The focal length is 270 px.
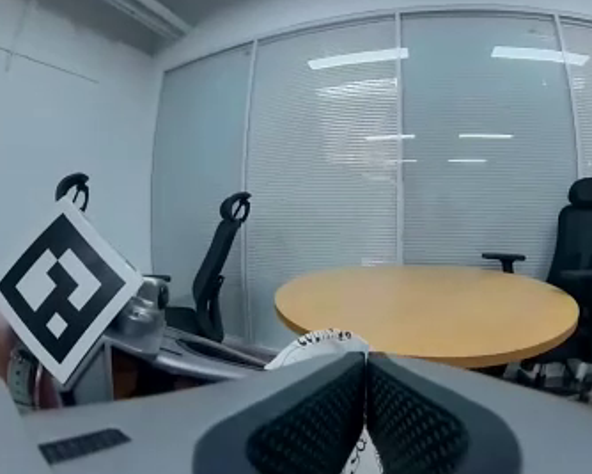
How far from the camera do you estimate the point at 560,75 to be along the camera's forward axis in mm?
919

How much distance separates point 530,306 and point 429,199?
3.099 ft

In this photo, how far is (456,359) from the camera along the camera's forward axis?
0.376 m

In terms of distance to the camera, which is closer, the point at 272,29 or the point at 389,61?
the point at 389,61

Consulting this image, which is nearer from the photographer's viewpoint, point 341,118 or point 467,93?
point 467,93

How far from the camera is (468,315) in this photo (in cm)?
54.9

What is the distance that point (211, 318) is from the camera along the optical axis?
4.602ft

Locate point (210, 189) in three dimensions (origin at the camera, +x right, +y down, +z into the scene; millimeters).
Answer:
(-671, -362, 2097)

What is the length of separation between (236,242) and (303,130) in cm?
92.4

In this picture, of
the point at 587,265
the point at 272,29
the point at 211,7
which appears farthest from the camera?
the point at 211,7

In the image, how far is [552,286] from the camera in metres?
0.649

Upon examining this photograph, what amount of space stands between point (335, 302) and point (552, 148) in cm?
148.4

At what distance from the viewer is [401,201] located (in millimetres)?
1445

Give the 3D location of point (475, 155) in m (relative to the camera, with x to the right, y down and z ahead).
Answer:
(0.985, -0.465, 1.225)

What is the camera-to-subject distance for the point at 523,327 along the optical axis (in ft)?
1.379

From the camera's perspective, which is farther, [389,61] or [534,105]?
[389,61]

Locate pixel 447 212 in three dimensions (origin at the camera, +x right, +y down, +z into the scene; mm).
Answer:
(838, -138, 1324)

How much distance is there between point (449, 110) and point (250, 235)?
5.050ft

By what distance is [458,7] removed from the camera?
3.814 feet

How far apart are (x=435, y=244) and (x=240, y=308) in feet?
4.791

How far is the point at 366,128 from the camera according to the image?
4.985ft

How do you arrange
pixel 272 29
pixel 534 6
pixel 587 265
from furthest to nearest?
pixel 272 29 → pixel 534 6 → pixel 587 265

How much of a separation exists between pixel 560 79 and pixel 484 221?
1041 mm
